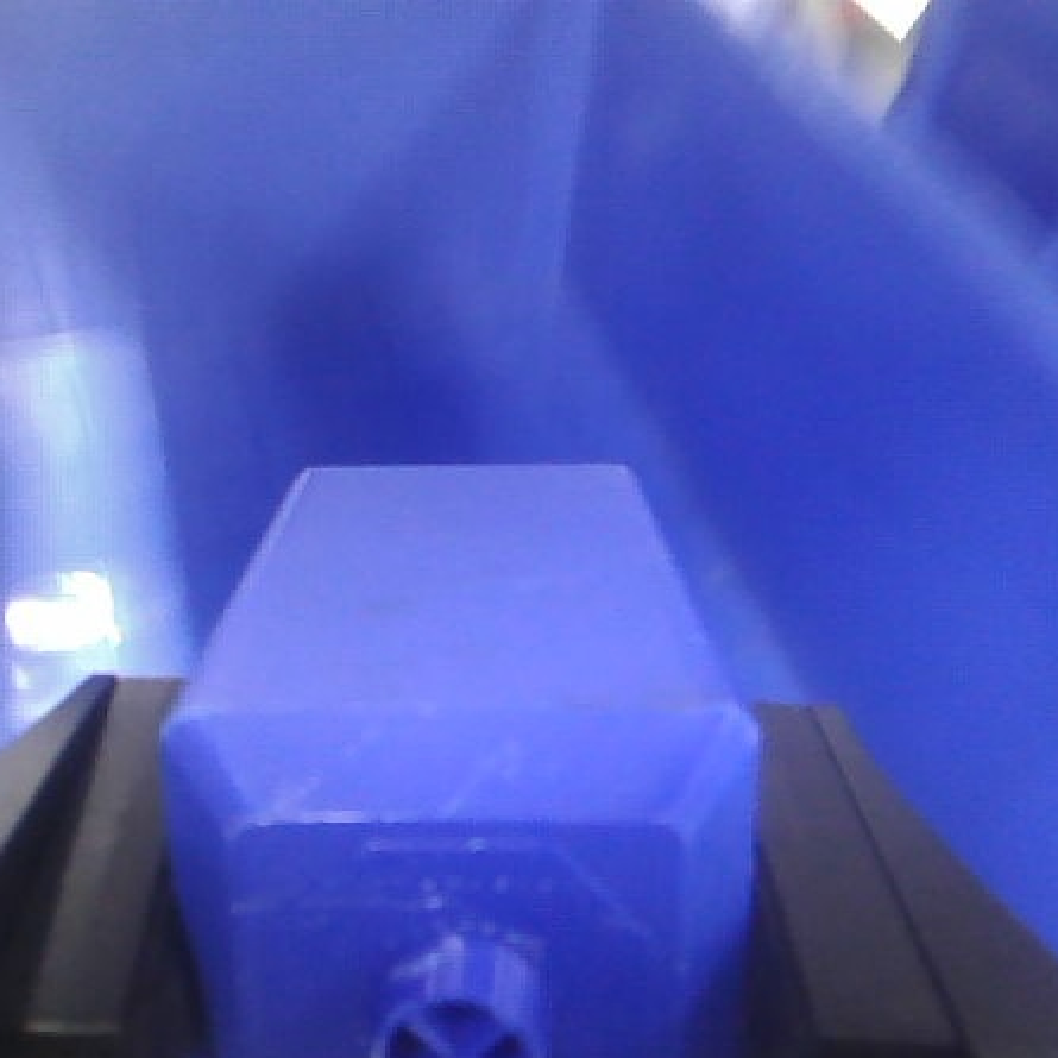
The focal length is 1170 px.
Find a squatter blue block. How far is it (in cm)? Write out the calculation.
Pixel: (464, 750)
Endpoints: (169, 803), (752, 803)
Apparent size = 752 - 169 = 583 px
Real size ≈ 4.2 cm
Distance from the camera = focal length × real size / apparent size = 1170 × 4.2 / 583 = 8.4 cm
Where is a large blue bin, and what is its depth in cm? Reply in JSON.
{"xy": [58, 274], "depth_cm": 45.6}
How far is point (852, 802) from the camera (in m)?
0.10
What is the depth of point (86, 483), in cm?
43.2
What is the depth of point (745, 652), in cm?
39.1
